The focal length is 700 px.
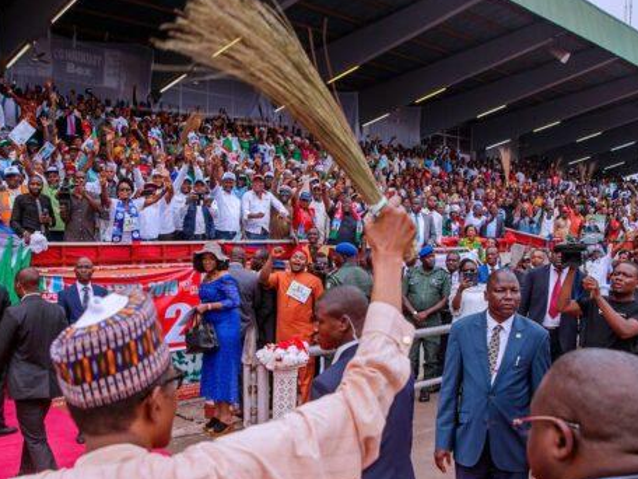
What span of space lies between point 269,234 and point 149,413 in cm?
959

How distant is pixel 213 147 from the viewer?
14967mm

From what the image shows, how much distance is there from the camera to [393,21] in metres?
19.4

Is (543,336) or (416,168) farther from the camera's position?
(416,168)

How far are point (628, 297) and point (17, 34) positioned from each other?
15231mm

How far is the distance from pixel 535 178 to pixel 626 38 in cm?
739

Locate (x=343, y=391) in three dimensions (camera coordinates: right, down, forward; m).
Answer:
(0.06, 0.35, 1.60)

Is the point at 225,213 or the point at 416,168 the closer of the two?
the point at 225,213

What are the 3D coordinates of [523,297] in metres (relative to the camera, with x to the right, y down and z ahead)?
(2.09, 0.59, 7.08)

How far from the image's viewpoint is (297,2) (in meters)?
17.7

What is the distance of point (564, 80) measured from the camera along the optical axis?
24.4 m

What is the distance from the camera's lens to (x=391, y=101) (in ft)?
79.7

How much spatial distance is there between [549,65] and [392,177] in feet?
28.3

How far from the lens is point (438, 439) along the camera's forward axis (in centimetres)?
393

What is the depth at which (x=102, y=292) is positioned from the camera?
734 centimetres

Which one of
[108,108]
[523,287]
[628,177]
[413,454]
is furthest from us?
[628,177]

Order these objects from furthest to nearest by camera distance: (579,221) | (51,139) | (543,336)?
(579,221) → (51,139) → (543,336)

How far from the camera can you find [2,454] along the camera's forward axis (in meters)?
6.09

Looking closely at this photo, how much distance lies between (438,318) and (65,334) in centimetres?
726

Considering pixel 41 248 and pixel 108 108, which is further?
pixel 108 108

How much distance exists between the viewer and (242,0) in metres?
1.91

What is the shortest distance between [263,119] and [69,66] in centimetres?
564

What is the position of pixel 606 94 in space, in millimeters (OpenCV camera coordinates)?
(11214, -5647, 27113)
